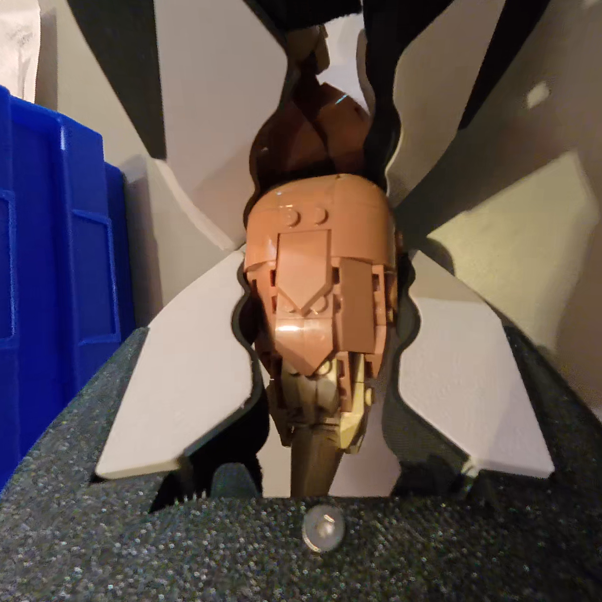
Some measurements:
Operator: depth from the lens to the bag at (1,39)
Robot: about 34.7 cm
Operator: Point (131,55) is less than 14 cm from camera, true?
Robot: yes
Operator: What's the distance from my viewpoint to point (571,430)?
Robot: about 6.4 cm
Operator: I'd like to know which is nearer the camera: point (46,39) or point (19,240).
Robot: point (19,240)
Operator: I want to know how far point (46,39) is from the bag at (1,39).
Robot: about 4.3 cm
